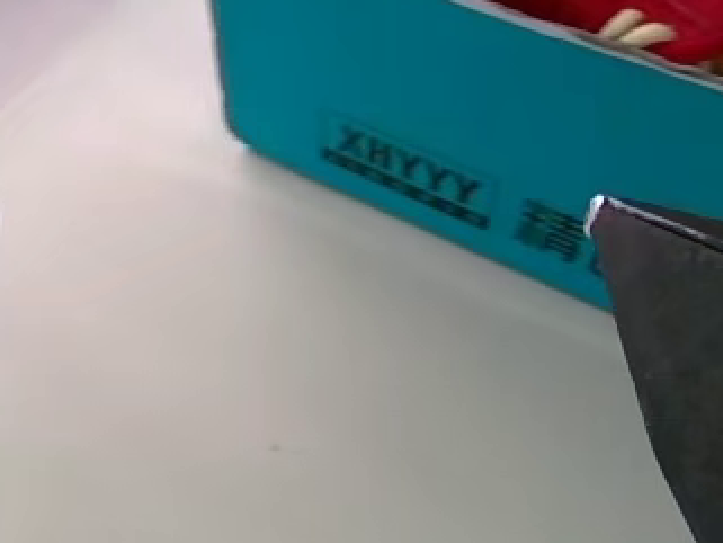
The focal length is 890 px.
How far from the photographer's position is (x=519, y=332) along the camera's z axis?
0.25 metres

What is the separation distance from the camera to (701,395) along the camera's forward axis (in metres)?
0.09

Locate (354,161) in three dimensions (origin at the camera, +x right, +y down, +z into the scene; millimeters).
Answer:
(-3, -32, 261)

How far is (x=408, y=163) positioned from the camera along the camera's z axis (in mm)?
249

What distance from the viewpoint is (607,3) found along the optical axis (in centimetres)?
26.2

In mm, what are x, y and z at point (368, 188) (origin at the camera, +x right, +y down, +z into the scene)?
(1, -25, 267)

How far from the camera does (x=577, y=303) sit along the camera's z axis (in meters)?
0.26

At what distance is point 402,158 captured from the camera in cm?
24.9

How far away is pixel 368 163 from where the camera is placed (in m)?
0.26

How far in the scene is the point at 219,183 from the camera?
0.919ft

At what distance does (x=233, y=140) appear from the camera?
0.955ft
